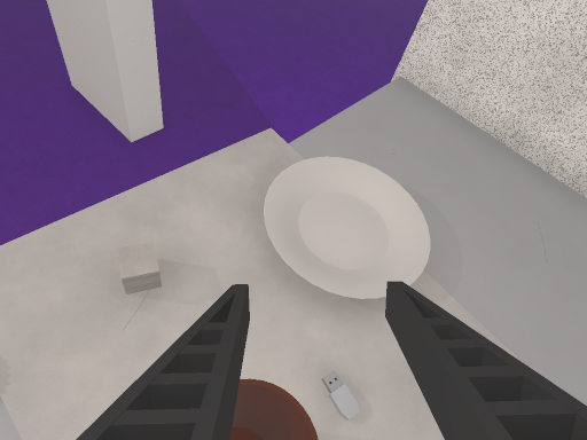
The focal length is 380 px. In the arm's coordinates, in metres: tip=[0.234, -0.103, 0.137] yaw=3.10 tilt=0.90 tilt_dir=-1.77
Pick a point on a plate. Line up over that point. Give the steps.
Plate: at (346, 227)
Spot straight below the gripper: (267, 382)
Gap right in the picture ~ 0.089 m
Gap up in the picture ~ 0.168 m
Picture right, in the arm's axes = (cos(yaw), sin(yaw)) = (cos(3.10), sin(3.10)) = (-0.999, 0.042)
Picture up, in the arm's axes = (-sin(yaw), cos(yaw)) = (-0.042, -0.999)
Move = gap right * picture right + gap up * picture up = 0.089 * (-0.999, 0.042) + 0.168 * (-0.042, -0.999) = (-0.096, -0.164) m
Target = tip + move = (0.234, -0.103) + (-0.096, -0.164) = (0.138, -0.267) m
Distance to move = sqrt((-0.096)**2 + (-0.164)**2) = 0.190 m
Lined up to begin with (within 0.02 m)? 0.190 >= 0.02, so no
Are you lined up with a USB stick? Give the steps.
USB stick: at (341, 395)
Spot straight below the gripper: (267, 382)
Gap right in the picture ~ 0.066 m
Gap up in the picture ~ 0.008 m (measured in the arm's xy plane; from this camera angle, the point appears below the landing spot)
Picture right, in the arm's axes = (cos(yaw), sin(yaw)) = (cos(3.10), sin(3.10)) = (-0.999, 0.042)
Picture up, in the arm's axes = (-sin(yaw), cos(yaw)) = (-0.042, -0.999)
Move = gap right * picture right + gap up * picture up = 0.066 * (-0.999, 0.042) + 0.008 * (-0.042, -0.999) = (-0.066, -0.005) m
Target = tip + move = (0.234, -0.103) + (-0.066, -0.005) = (0.168, -0.108) m
Distance to move = sqrt((-0.066)**2 + (-0.005)**2) = 0.066 m
Lined up (within 0.02 m)? 0.066 >= 0.02, so no
